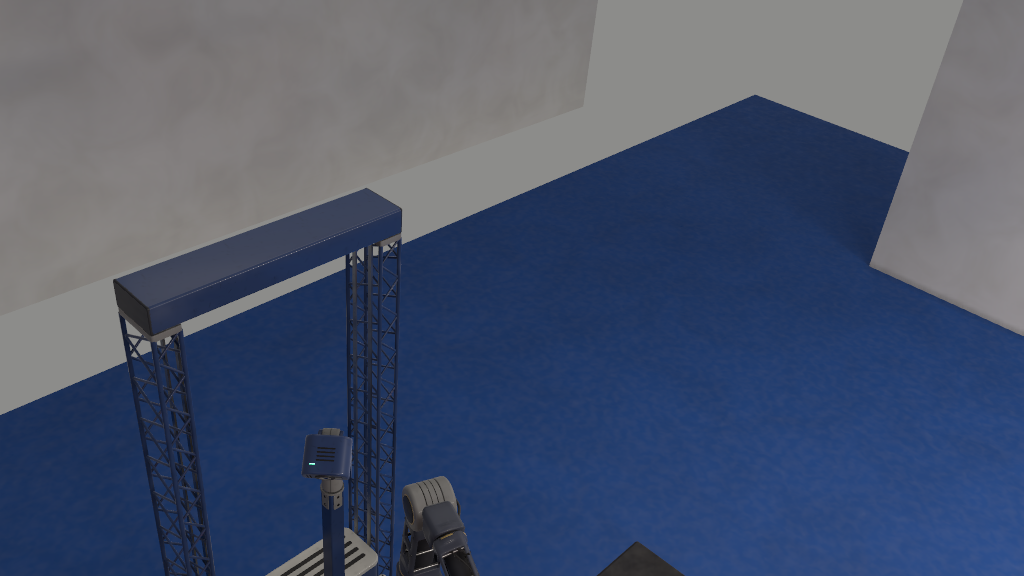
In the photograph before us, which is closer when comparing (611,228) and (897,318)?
(897,318)

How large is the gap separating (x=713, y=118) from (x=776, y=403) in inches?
141.50

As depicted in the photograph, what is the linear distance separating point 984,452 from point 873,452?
0.56m

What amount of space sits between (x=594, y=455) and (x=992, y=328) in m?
2.72

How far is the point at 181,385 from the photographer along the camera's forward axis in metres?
1.76

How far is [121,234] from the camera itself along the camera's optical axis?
4978 mm

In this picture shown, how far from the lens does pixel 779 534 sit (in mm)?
3918

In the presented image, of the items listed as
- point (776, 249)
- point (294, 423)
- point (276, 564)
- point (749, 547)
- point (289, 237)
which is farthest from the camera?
point (776, 249)

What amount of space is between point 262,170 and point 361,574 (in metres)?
3.54

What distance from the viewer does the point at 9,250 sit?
4.56 metres

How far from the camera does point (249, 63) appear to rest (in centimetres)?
509.3

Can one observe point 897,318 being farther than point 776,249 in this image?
No

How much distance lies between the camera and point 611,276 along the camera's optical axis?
5.49m

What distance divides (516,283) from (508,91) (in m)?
2.05

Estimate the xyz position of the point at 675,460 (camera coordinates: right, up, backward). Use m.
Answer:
(0.742, -0.783, -4.235)

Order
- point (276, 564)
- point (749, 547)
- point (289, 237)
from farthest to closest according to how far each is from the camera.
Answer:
1. point (749, 547)
2. point (276, 564)
3. point (289, 237)

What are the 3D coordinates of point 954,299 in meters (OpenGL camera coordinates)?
(2.630, -0.068, -5.547)

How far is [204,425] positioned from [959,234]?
13.917 ft

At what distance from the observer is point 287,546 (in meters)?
3.64

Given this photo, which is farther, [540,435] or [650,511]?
[540,435]

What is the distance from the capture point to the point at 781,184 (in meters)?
6.72

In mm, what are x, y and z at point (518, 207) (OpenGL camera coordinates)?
(42, 525, -6086)

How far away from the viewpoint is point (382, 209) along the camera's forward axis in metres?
1.95
